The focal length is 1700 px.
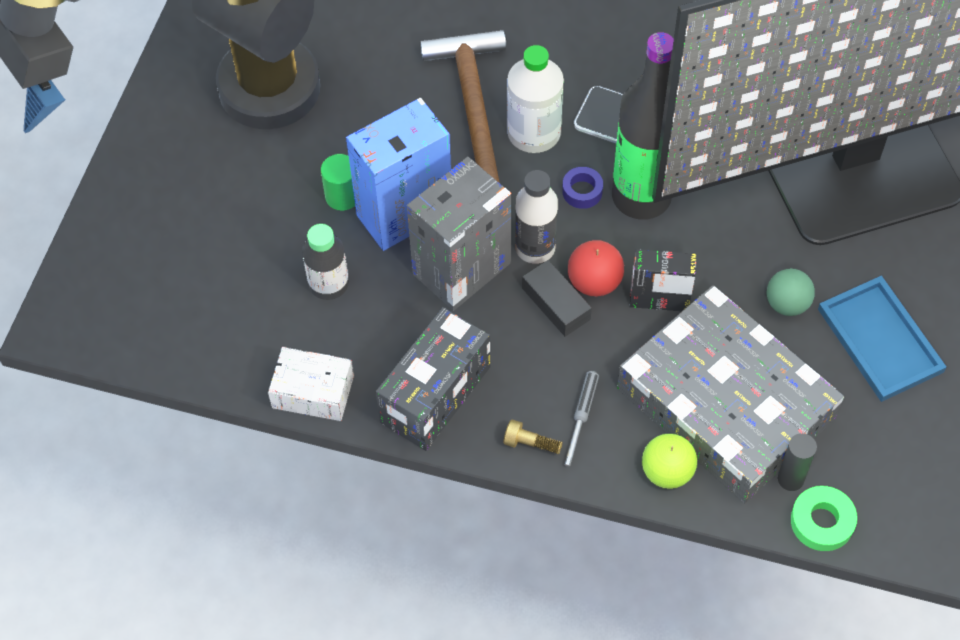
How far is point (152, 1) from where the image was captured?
3.238 m

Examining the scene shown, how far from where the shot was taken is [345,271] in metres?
2.050

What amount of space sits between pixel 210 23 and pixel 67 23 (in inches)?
48.67

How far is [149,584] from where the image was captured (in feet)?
8.725

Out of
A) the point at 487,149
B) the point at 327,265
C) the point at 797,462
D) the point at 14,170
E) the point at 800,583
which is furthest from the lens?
the point at 14,170

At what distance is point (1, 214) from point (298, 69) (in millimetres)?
1015

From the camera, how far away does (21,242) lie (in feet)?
9.757

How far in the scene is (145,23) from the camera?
3211 millimetres

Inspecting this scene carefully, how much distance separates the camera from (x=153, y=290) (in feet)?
6.835

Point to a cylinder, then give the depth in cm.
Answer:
(338, 182), 208.5 cm

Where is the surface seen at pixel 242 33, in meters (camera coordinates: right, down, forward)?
(-0.286, -0.345, 2.046)

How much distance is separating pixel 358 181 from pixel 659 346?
0.411m

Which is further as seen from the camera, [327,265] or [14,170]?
[14,170]

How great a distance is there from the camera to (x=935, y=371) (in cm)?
199.9

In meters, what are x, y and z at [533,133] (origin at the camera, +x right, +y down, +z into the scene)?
(0.067, -0.235, 2.141)

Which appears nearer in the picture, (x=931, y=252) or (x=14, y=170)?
(x=931, y=252)

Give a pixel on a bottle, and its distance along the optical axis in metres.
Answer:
(325, 263), 2.005 metres

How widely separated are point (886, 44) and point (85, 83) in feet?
5.627

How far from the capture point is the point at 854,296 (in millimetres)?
2060
